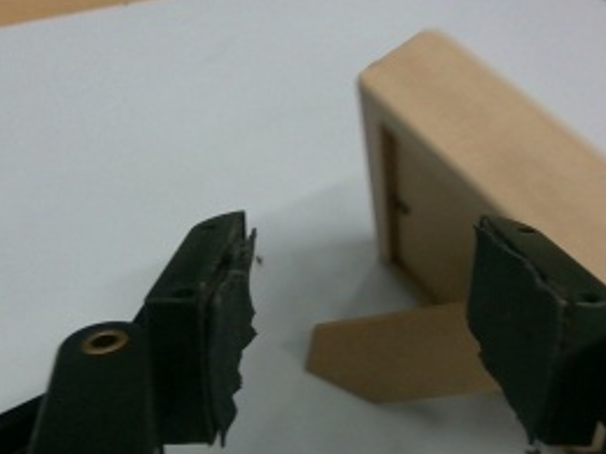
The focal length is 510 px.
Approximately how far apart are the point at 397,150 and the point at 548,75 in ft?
0.91

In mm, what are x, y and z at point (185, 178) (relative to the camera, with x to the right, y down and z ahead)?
(-58, -24, 251)

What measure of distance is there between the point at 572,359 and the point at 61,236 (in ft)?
0.68

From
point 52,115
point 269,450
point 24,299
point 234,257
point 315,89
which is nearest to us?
point 234,257

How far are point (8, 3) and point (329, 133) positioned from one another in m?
0.26

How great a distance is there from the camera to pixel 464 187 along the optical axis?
0.12 m

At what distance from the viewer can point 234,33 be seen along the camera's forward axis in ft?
1.12

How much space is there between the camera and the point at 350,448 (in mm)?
180

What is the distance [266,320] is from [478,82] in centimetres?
12.4

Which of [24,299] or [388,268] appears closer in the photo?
[24,299]

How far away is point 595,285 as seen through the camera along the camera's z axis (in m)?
0.07

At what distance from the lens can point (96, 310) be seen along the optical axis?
200mm

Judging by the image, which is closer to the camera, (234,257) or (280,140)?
(234,257)

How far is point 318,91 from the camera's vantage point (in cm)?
31.3

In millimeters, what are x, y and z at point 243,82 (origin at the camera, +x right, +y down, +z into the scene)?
(-36, -87, 308)

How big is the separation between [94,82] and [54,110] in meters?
0.03

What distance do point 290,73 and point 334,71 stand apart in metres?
0.03

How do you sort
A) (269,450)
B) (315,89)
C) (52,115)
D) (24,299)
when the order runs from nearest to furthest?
(269,450), (24,299), (52,115), (315,89)

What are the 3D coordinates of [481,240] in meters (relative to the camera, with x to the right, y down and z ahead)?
(0.033, 0.003, 0.093)

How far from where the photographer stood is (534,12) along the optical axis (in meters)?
0.43

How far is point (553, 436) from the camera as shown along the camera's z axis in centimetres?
7.5

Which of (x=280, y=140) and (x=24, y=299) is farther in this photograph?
(x=280, y=140)

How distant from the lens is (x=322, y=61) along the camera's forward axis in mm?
335
